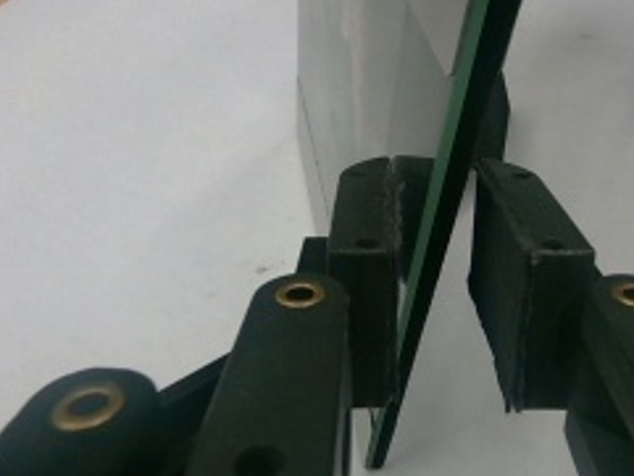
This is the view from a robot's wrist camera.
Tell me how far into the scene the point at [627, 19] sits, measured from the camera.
I'd say 27.3 centimetres.

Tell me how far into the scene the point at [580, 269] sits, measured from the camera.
I'd say 7.3 centimetres.

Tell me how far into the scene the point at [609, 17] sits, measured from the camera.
I'd say 27.8 centimetres.

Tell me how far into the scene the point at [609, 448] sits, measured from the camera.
I'd say 6.8 centimetres.

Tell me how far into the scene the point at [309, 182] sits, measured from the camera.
I'd say 23.7 centimetres.

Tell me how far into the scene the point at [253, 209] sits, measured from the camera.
I'd say 24.2 centimetres.

